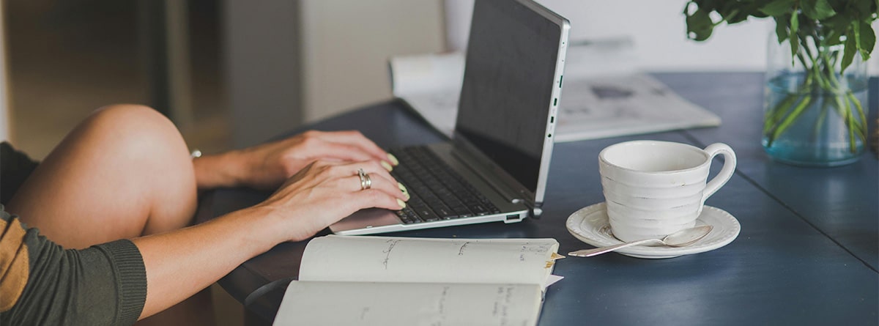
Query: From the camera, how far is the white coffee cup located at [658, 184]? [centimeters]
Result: 118.1 centimeters
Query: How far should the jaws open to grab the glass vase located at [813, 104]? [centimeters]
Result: 10.6 centimeters
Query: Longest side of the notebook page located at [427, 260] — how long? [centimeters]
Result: 20.3 centimeters
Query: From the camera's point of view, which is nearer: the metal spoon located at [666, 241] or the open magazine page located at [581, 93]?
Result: the metal spoon
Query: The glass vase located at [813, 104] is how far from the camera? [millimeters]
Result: 1441 millimeters
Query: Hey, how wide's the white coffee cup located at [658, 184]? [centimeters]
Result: 8.1 centimeters
